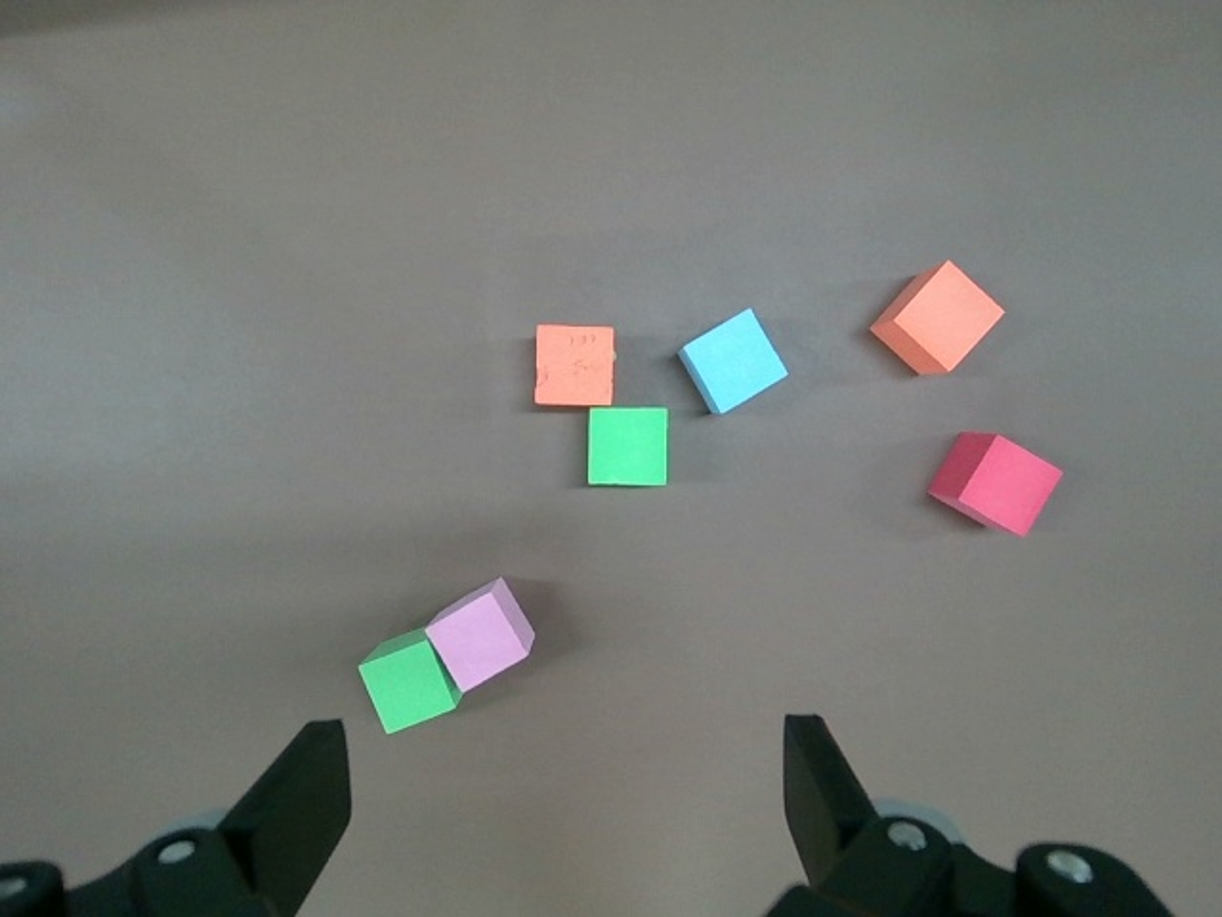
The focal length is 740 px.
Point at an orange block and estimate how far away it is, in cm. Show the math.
Position in the image: (944, 314)
Edge pixels: (905, 290), (968, 348)
Span in the image = √((968 − 905)² + (348 − 290)²) = 86 px
Real span ≈ 6.6 cm
Distance from the camera = focal length × real span ÷ span in the image = 740 × 6.6 ÷ 86 = 56.8 cm
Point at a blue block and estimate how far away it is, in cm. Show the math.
Position in the image: (732, 362)
Edge pixels: (695, 384), (768, 342)
Span in the image = √((768 − 695)² + (384 − 342)²) = 84 px
Real span ≈ 6.4 cm
Distance from the camera = focal length × real span ÷ span in the image = 740 × 6.4 ÷ 84 = 56.4 cm
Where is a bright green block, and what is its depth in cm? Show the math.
Position in the image: (409, 686)
Edge pixels: (370, 698), (441, 665)
Span in the image = √((441 − 370)² + (698 − 665)²) = 78 px
Real span ≈ 6.2 cm
Distance from the camera = focal length × real span ÷ span in the image = 740 × 6.2 ÷ 78 = 58.8 cm
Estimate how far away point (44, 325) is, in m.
0.620
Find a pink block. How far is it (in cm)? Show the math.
Position in the image: (990, 478)
Edge pixels: (974, 518), (1017, 443)
Span in the image = √((1017 − 974)² + (518 − 443)²) = 86 px
Real span ≈ 6.6 cm
Distance from the camera = focal length × real span ÷ span in the image = 740 × 6.6 ÷ 86 = 56.8 cm
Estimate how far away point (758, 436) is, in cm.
62.9
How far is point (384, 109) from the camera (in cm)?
61.0
